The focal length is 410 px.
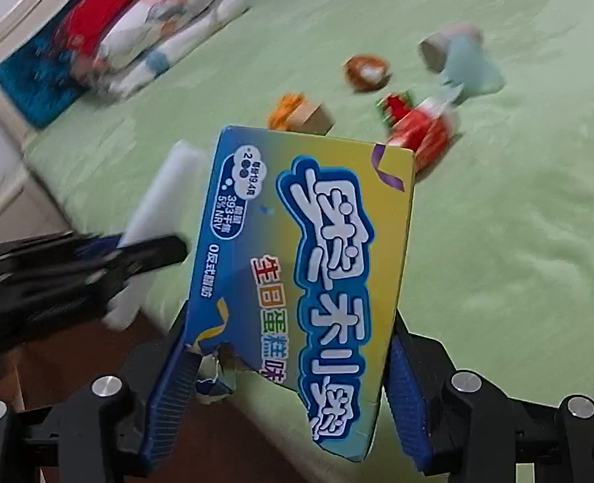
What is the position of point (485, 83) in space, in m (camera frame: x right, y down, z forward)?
(0.211, -0.171, 0.388)

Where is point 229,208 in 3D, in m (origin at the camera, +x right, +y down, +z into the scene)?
(-0.018, -0.009, 0.105)

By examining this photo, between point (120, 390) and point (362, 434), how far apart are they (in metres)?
0.060

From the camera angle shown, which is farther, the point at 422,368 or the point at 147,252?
the point at 147,252

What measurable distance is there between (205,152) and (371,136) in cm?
27.1

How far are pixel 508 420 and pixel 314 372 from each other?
49 millimetres

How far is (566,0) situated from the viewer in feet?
1.433

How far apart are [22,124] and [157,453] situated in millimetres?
1889

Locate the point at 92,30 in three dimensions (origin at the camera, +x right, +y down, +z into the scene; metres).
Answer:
(-0.692, -0.701, 1.103)

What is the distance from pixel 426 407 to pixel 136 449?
5.8 cm

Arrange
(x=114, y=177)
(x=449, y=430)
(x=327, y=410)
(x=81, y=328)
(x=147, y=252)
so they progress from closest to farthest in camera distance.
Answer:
(x=449, y=430) → (x=327, y=410) → (x=147, y=252) → (x=114, y=177) → (x=81, y=328)

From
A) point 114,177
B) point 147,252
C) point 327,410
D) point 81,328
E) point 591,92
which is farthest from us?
point 81,328

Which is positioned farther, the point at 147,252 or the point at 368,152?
the point at 147,252

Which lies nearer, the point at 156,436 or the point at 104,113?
the point at 156,436

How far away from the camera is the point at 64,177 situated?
90.2 cm

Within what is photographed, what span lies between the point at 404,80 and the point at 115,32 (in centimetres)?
111.6

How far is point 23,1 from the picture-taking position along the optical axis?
1.272 meters

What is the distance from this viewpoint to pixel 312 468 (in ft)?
0.785

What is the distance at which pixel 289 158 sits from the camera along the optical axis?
0.342 feet

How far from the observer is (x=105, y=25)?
1.113m

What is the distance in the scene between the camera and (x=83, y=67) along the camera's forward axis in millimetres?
1263

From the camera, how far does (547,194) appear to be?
0.254 metres

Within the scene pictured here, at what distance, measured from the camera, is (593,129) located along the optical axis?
26.8 centimetres
